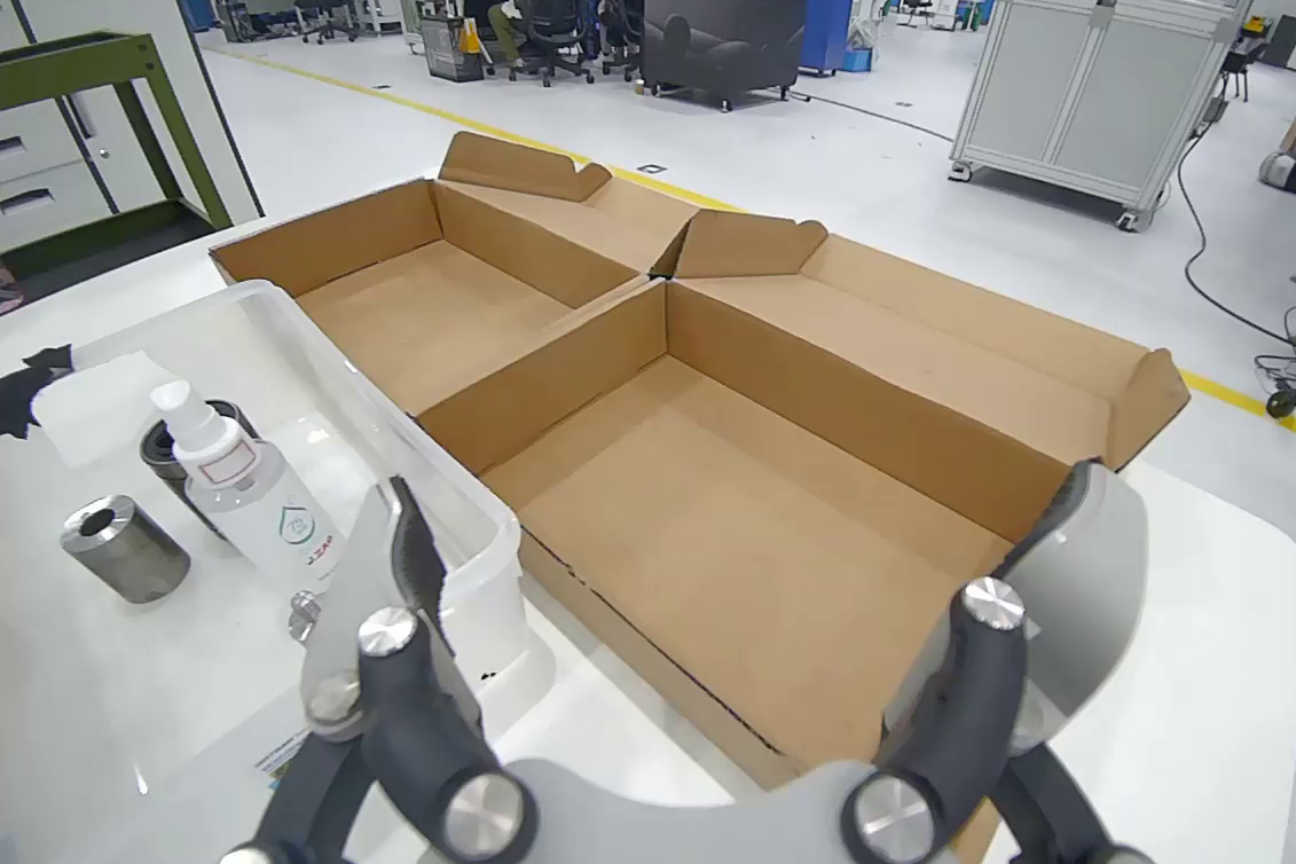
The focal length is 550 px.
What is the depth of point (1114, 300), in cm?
191.8
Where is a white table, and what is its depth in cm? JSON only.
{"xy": [1214, 590], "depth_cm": 32.5}
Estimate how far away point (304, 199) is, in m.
2.155
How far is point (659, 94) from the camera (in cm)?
382.1
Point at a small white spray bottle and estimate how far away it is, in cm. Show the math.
Pixel: (248, 500)
Opposite edges: (205, 519), (282, 453)
Size in pixels = sqrt((282 - 205)**2 + (519 - 453)**2) = 101 px
Actual size ~ 4.3 cm
Distance from the camera = focal length * actual size / size in pixels = 550 * 4.3 / 101 = 23.4 cm
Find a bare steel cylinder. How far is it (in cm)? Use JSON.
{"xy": [127, 552], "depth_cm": 27.4}
